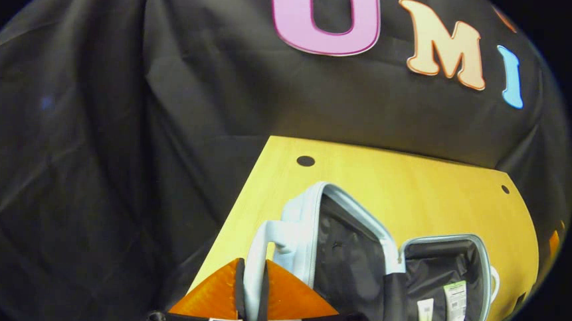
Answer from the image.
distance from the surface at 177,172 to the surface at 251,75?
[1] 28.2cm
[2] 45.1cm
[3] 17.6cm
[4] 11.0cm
2
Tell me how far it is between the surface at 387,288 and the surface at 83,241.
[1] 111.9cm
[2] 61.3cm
2
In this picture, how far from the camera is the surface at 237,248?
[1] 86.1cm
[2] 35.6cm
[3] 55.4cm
2
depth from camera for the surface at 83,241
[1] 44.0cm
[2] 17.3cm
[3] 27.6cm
3
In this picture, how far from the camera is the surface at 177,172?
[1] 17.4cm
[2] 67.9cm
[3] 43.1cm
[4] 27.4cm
2
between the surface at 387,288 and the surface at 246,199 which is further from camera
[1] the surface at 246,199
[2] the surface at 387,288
1
